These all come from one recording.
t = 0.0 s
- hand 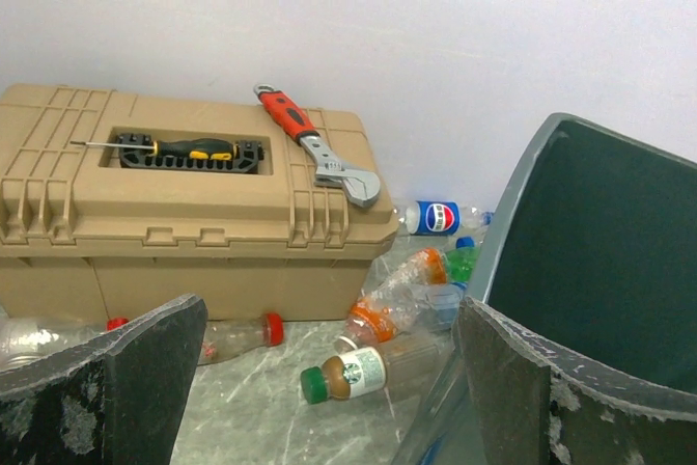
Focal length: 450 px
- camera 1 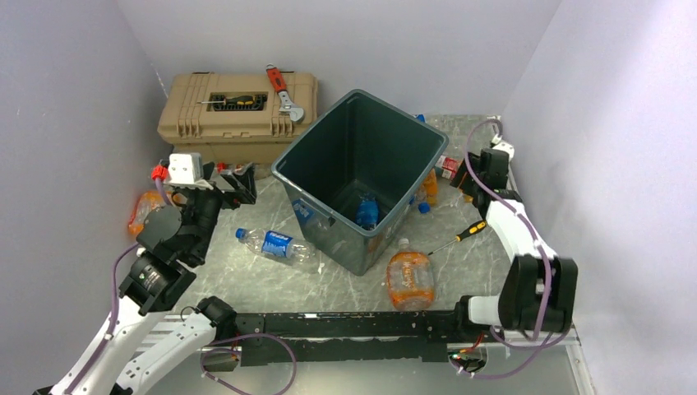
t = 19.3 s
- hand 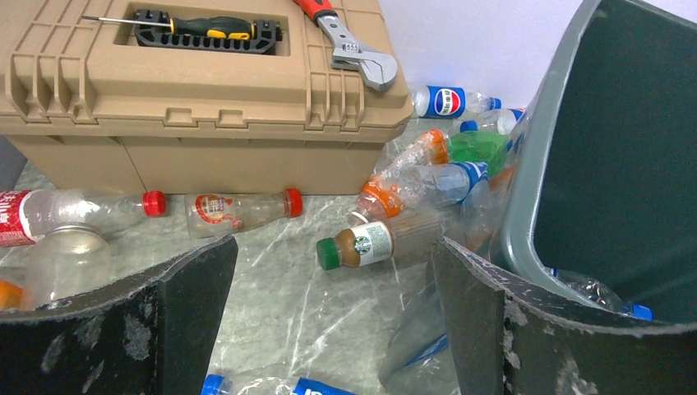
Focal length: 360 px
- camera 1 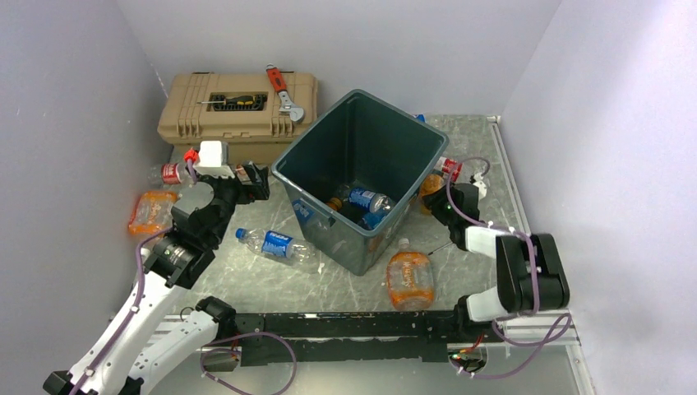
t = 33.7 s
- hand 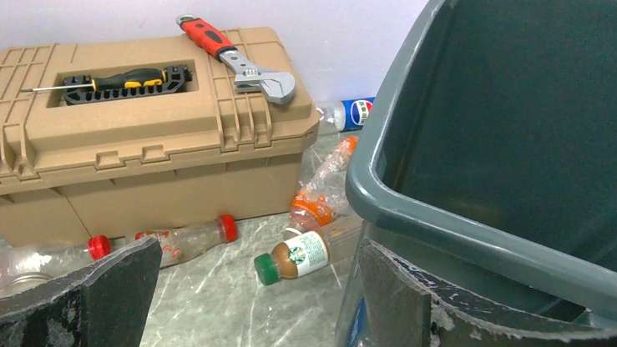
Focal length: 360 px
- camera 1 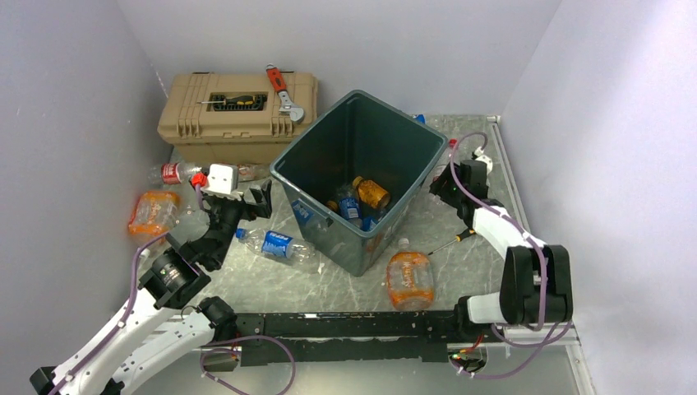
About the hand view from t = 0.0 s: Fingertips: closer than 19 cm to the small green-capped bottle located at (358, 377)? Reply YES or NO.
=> NO
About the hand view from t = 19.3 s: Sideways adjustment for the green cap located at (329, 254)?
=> left: 1.9 cm
